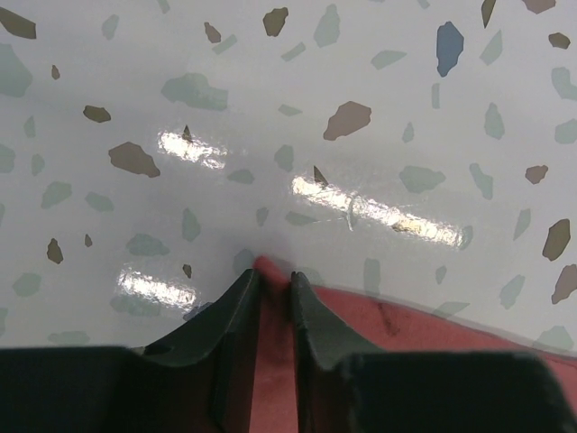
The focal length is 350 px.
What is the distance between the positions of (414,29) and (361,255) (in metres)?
0.098

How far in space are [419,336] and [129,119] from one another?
0.156 m

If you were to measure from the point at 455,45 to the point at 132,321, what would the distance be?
0.182m

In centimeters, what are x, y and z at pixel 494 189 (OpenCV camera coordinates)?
(9.1, -1.3, 15.8)

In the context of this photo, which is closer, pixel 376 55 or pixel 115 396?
pixel 115 396

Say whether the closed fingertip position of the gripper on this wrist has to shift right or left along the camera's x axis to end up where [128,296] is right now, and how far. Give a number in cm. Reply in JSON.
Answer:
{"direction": "left", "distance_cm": 6.3}

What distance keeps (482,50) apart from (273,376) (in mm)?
169

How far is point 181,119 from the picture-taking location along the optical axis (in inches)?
5.58

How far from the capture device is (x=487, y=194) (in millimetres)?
158

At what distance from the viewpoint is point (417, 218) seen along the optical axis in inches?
6.17

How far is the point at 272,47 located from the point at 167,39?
0.136 ft

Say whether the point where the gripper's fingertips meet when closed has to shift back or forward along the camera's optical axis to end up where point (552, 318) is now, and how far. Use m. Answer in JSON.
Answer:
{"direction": "forward", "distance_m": 0.022}

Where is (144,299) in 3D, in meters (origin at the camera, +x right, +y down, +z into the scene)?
(-0.064, 0.034, 0.150)

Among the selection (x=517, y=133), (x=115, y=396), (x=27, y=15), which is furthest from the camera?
(x=517, y=133)

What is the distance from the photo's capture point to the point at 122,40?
0.136m

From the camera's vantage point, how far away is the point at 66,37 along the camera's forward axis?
0.438 feet

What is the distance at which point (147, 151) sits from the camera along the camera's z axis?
5.60 inches

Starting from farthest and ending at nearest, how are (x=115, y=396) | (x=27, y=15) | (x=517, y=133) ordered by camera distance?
(x=517, y=133), (x=27, y=15), (x=115, y=396)

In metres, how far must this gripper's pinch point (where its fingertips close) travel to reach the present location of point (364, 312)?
0.044

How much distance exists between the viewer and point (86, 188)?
142mm

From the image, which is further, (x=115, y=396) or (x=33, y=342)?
(x=33, y=342)

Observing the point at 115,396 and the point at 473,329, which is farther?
the point at 473,329

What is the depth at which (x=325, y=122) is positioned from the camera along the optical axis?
14.7cm

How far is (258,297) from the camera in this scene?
13.1 cm

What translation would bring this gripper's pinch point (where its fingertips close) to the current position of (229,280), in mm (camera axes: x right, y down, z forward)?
(-20, 2, 4)

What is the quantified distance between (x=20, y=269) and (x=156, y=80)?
9.6cm

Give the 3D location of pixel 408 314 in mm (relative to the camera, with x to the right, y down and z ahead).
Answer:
(52, 43, 159)
